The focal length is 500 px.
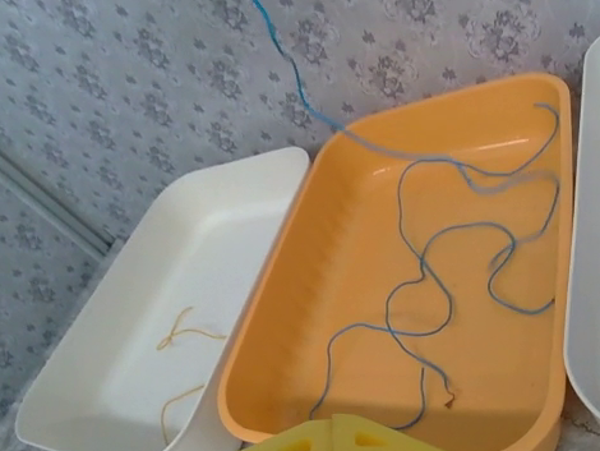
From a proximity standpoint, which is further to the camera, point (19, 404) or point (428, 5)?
point (19, 404)

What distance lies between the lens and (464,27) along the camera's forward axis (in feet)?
1.499

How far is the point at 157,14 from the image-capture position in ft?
1.767

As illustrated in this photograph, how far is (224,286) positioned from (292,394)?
207mm

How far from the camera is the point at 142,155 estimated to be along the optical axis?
2.338 feet

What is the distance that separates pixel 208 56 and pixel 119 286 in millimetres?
288

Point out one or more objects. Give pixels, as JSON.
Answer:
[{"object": "tan cables", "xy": [180, 331]}, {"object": "blue cable", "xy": [275, 42]}]

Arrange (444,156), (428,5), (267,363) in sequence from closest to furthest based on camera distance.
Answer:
1. (267,363)
2. (428,5)
3. (444,156)

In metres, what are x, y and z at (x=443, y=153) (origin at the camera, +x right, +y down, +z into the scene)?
(0.150, -0.074, 0.517)

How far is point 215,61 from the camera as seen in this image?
56.2 centimetres

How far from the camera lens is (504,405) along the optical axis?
12.56 inches

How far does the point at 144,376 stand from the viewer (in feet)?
1.830

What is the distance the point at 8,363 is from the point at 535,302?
0.739 meters

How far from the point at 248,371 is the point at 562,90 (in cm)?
34.2

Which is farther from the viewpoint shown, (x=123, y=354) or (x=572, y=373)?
(x=123, y=354)

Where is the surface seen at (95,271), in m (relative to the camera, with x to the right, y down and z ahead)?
(-0.362, 0.082, 0.895)

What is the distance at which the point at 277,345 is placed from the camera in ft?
1.401

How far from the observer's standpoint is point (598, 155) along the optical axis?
14.66 inches
